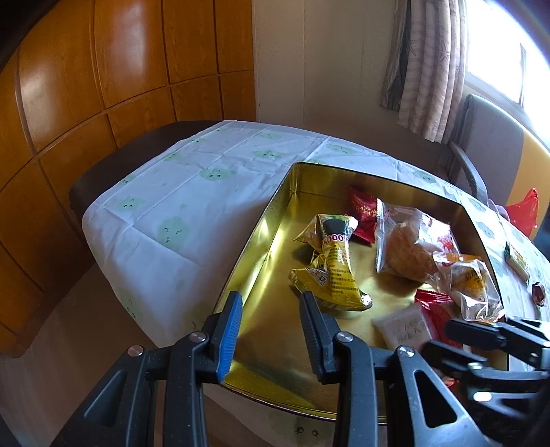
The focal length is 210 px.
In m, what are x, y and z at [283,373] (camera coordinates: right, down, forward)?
(0.011, 0.112, 0.153)

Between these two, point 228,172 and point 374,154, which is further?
point 374,154

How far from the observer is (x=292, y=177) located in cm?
28.8

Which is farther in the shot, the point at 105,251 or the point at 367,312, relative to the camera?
the point at 105,251

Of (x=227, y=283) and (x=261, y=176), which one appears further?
(x=261, y=176)

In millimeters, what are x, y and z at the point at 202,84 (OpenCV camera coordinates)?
(-419, -964, 999)

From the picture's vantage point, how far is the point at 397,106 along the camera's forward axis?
0.888 metres

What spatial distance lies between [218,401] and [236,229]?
7.92 inches

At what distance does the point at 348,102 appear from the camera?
3.626 ft

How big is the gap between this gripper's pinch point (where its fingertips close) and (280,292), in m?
0.078

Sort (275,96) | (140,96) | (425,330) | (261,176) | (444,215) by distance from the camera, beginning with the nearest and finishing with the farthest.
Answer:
(425,330) → (444,215) → (261,176) → (140,96) → (275,96)

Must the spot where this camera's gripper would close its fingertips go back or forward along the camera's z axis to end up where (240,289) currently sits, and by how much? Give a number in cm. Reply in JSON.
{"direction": "forward", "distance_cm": 5.4}

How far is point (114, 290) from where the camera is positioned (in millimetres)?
235

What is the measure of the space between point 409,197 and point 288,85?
4.792ft

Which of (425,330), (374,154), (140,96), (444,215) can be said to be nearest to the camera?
(425,330)

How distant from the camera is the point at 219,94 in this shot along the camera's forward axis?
1.147 metres

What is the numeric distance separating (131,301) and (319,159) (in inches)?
15.70

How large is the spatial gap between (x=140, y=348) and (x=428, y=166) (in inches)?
60.46

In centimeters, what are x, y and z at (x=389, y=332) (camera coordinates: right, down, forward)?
(10.5, 8.1, 15.3)

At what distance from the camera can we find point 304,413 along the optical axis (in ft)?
0.305

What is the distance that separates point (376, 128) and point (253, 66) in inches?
41.16

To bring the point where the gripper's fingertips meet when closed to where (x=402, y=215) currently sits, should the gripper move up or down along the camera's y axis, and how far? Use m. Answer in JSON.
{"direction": "up", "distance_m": 0.064}

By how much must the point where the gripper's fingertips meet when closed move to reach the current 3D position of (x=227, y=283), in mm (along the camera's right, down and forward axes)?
(-32, -2, 26)

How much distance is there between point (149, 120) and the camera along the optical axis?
845mm

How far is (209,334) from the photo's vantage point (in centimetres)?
7.9

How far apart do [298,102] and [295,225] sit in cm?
144.3

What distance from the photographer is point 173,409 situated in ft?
0.129
